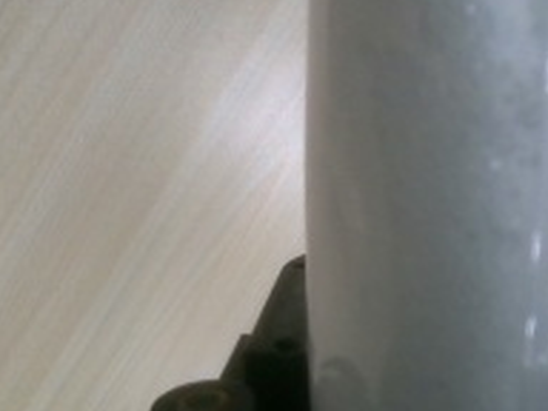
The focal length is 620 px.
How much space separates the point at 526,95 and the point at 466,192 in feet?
0.04

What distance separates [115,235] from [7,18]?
0.10m

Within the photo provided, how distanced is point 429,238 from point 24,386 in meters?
0.25

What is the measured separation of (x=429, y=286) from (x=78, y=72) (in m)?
0.17

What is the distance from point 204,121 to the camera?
268mm

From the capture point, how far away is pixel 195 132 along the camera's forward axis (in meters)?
0.27

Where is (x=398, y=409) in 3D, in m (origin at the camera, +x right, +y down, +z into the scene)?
(0.013, 0.022, 0.064)

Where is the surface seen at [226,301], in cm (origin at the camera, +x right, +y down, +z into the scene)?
(-2.6, 5.5, 36.4)

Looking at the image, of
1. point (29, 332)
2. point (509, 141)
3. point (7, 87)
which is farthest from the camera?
point (29, 332)

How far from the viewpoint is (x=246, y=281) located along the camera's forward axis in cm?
36.9

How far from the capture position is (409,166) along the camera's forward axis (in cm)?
6.2

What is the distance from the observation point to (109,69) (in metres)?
0.22

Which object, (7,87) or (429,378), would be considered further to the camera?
(7,87)

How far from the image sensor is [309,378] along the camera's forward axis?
0.256ft

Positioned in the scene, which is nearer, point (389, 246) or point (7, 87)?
point (389, 246)

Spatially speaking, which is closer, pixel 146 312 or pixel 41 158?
pixel 41 158

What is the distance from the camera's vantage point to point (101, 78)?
219 mm

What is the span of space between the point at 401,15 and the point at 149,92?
0.19m

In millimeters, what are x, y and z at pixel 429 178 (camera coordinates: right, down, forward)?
(16, -3, 61)

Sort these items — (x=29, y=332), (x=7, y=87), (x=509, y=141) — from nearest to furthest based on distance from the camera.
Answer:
1. (x=509, y=141)
2. (x=7, y=87)
3. (x=29, y=332)

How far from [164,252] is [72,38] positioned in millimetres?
116

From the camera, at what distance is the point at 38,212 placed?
0.755 feet

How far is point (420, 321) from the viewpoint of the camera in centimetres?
6.2
